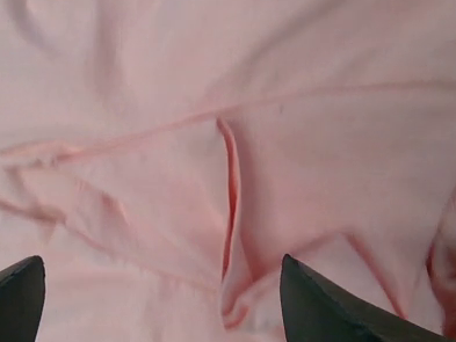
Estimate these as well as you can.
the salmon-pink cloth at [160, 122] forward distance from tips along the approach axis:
5 inches.
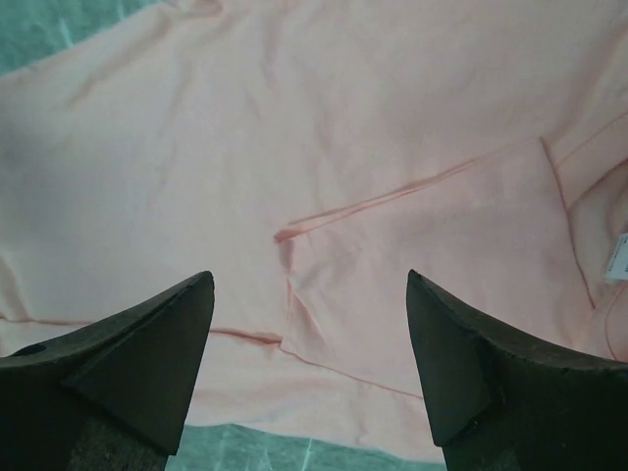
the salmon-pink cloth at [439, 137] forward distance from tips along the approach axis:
4 inches.
